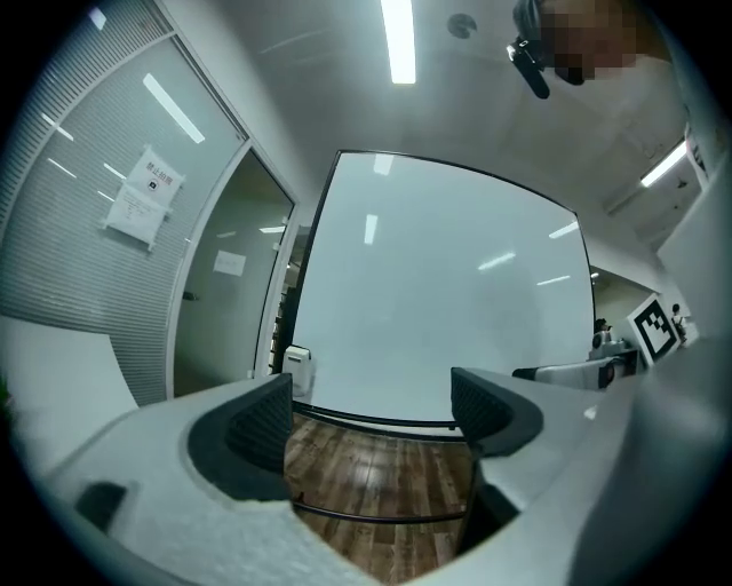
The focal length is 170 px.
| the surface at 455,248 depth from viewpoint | 467 millimetres |
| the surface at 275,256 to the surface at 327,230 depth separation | 1201 millimetres |
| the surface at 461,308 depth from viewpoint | 436 millimetres |
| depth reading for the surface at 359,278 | 461 millimetres |
